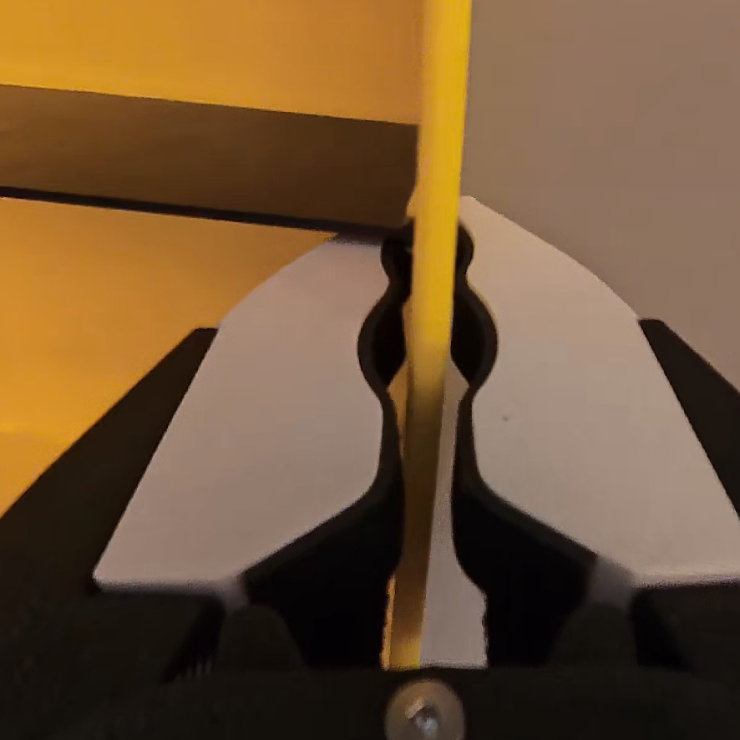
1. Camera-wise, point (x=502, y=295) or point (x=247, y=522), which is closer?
point (x=247, y=522)
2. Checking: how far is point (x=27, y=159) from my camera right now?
~141 mm
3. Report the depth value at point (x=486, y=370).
~90 mm
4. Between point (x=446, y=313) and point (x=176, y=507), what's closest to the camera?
point (x=176, y=507)
